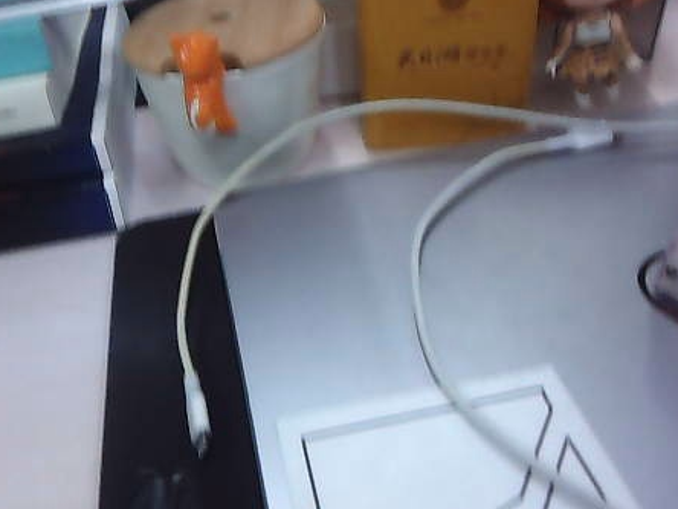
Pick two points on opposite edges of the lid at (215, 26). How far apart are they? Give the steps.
Real size ~ 10.2 cm
Endpoints: (127, 34), (322, 18)
Apparent size = sqrt((322 - 127)**2 + (34 - 18)**2) = 196 px
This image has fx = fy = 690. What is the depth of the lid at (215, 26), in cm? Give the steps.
Depth = focal length * real size / apparent size = 690 * 10.2 / 196 = 35.9 cm
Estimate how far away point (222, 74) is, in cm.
32.4
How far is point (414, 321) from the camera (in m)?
0.259
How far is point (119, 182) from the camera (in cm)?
37.0
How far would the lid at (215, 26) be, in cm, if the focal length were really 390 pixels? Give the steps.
Depth = focal length * real size / apparent size = 390 * 10.2 / 196 = 20.3 cm
